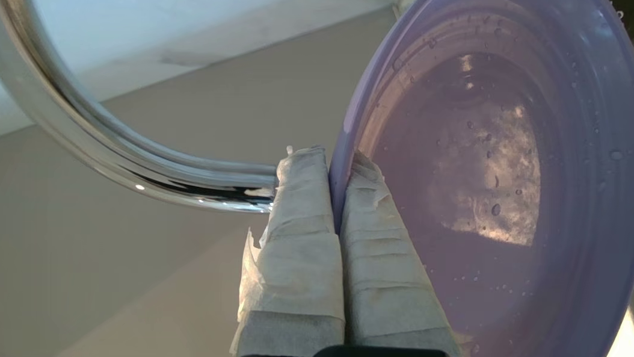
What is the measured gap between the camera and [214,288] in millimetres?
503

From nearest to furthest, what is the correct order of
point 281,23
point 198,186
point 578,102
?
point 198,186
point 578,102
point 281,23

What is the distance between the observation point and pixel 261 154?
50.8 centimetres

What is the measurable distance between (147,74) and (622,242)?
0.493 m

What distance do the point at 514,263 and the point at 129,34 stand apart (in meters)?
0.399

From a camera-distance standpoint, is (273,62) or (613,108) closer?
(613,108)

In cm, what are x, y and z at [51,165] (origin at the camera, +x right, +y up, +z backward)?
(-36.5, 1.8, -50.7)

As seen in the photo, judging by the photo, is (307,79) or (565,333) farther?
(307,79)

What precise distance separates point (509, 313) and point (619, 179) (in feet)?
0.293

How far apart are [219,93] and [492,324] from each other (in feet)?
1.382

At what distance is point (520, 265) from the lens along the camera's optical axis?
213mm

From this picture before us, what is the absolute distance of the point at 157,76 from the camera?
1.632 feet

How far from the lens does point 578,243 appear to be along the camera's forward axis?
215 millimetres

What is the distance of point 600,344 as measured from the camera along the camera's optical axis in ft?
0.658

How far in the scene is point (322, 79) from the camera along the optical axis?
0.514 meters

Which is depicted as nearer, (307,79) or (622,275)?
(622,275)

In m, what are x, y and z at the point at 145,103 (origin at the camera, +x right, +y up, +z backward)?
(-0.231, 0.102, -0.509)

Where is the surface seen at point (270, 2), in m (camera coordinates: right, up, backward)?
(-0.051, 0.191, -0.418)

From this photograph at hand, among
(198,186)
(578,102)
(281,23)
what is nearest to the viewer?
(198,186)

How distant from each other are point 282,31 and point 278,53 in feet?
0.107

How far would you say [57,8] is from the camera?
316mm

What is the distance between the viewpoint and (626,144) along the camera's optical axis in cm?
20.3

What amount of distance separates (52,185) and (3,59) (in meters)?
0.456
